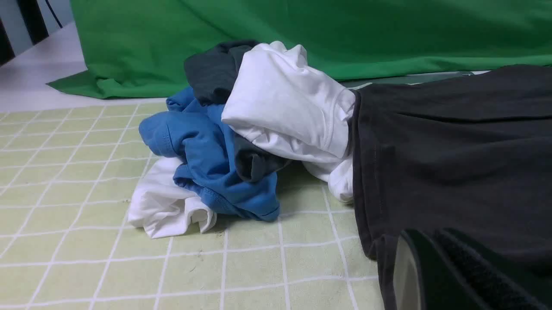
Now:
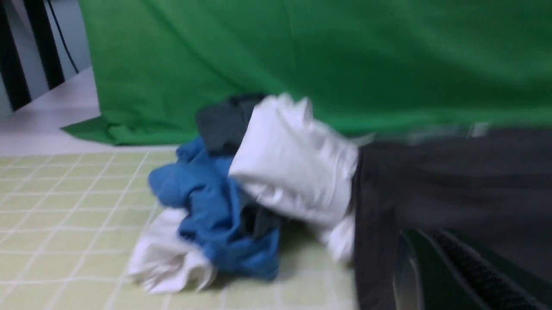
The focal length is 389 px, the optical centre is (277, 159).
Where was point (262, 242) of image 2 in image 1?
[260, 184]
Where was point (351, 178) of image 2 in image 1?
[348, 120]
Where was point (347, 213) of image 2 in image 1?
[346, 154]
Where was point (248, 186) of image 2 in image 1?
[242, 131]
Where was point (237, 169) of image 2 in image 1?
[230, 114]
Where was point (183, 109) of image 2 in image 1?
[173, 60]
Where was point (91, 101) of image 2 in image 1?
[76, 55]
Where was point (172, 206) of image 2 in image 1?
[166, 155]
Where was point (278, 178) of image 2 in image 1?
[272, 122]
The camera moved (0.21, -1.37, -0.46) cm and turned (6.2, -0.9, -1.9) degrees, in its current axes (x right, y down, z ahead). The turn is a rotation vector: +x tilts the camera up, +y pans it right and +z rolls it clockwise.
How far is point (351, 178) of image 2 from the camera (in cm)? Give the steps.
Same point in image 1: (348, 120)
Lens distortion: small
With the camera's turn undone = (348, 120) rotated by (-6.2, 0.9, 1.9) degrees = (355, 165)
Parallax in y = 165 - 178 = -13 px
Pixels from centre = 165 - 159 = 6 px
Depth = (focal length * move down - pixels from centre * move ahead) / parallax = (389 * (-1.37) - 6 * (-0.46)) / (-13) = (-532.93 - (-2.76)) / (-13) = -530.17 / (-13) = 40.8 cm
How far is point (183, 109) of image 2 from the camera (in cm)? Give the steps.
Same point in image 1: (173, 60)
Lens distortion: small
With the camera's turn undone = (173, 60) rotated by (-6.2, 0.9, 1.9) degrees = (184, 101)
Parallax in y = 101 - 109 = -8 px, too small to triangulate
Estimated depth: about 64.0 cm
